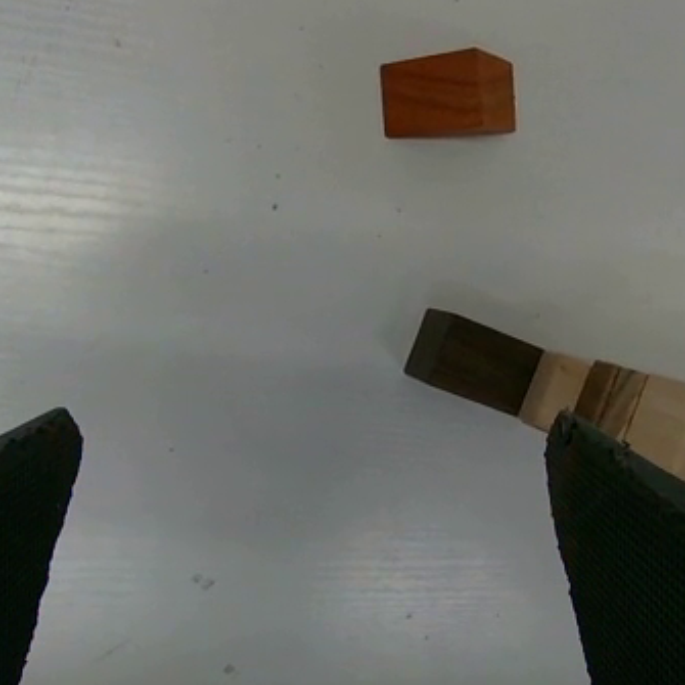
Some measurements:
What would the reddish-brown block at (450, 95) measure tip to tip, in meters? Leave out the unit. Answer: 0.054
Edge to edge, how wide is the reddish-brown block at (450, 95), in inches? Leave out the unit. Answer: 1.2
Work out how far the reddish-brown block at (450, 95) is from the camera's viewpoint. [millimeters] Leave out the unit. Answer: 311
